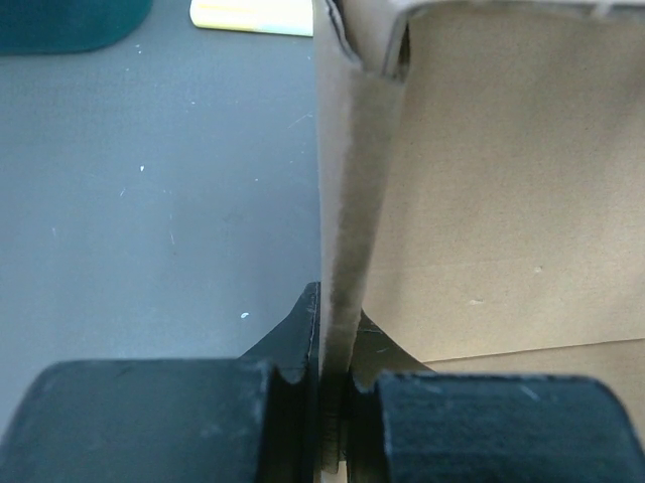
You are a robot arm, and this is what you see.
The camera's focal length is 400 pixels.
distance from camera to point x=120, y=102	24.2 cm.
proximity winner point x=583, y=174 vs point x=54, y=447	Point x=54, y=447.
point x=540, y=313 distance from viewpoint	18.0 cm.
